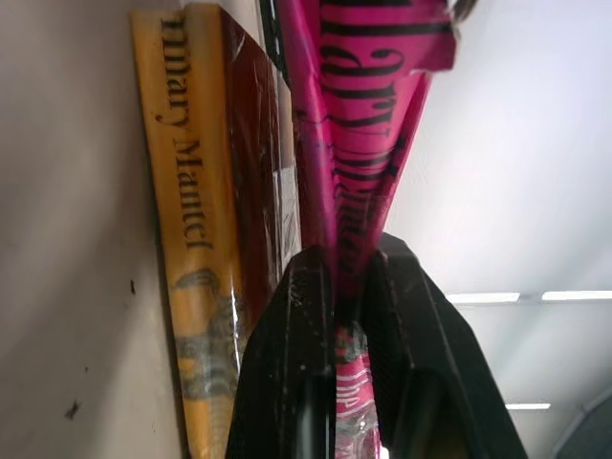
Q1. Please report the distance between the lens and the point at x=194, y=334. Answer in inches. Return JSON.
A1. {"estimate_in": 4.4}

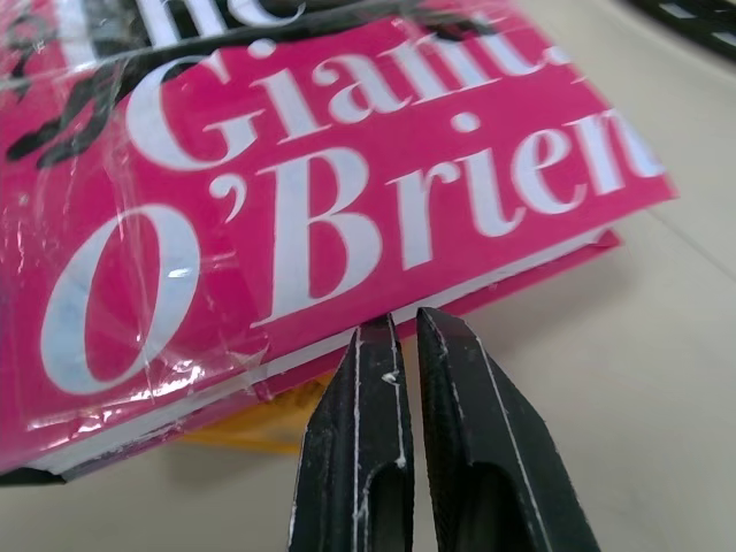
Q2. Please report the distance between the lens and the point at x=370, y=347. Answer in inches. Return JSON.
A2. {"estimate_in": 3.1}

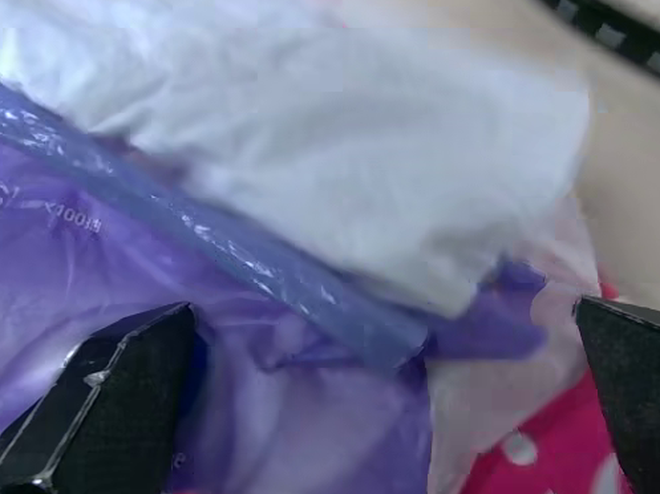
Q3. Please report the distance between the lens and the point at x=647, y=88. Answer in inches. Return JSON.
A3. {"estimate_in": 8.9}

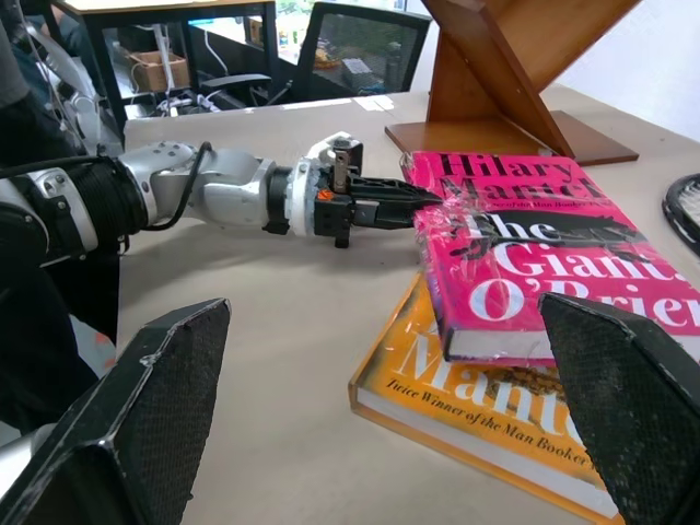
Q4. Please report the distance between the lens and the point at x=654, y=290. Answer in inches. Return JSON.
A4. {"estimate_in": 9.7}

